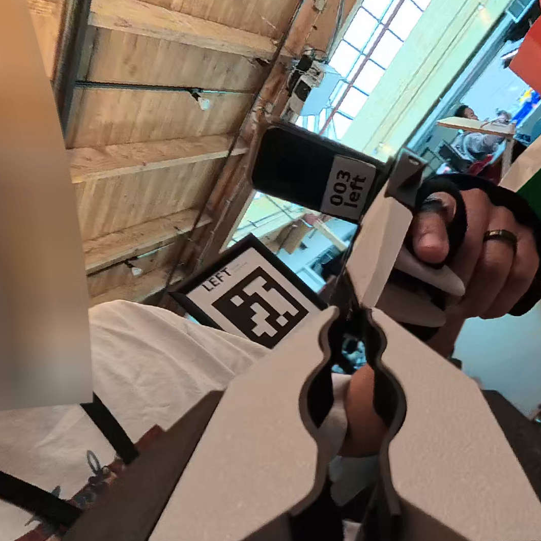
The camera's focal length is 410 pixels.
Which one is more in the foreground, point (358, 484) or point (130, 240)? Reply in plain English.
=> Point (358, 484) is in front.
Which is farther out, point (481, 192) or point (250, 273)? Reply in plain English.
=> point (250, 273)
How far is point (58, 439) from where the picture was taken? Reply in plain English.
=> Around 341 millimetres.
